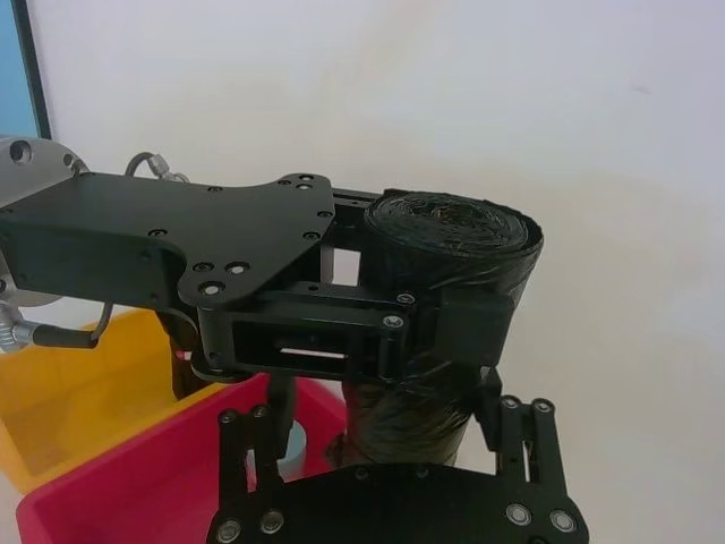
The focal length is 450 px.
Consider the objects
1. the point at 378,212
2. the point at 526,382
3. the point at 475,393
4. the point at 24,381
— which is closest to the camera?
the point at 378,212

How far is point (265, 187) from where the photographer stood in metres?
0.155

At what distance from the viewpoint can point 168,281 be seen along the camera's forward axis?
4.89 inches

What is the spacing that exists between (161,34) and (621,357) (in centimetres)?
52.3

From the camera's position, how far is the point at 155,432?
1.225 feet

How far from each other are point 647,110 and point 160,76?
0.482 m

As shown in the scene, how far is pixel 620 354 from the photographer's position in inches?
10.18

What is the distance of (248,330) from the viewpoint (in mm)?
104

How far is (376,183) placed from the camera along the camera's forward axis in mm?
344

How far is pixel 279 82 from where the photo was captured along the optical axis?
38.4 centimetres

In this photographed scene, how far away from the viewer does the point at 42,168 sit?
0.141 metres

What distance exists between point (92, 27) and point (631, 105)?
631mm

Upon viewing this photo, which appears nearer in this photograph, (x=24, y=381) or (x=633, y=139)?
(x=633, y=139)

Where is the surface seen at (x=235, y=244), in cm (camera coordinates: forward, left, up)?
(11.9, 3.5, 0.7)

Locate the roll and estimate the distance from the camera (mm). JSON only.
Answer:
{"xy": [453, 265], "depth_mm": 107}

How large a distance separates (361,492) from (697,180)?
216mm

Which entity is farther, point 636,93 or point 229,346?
point 636,93

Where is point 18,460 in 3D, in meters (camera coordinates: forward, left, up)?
(0.335, 0.263, -0.143)
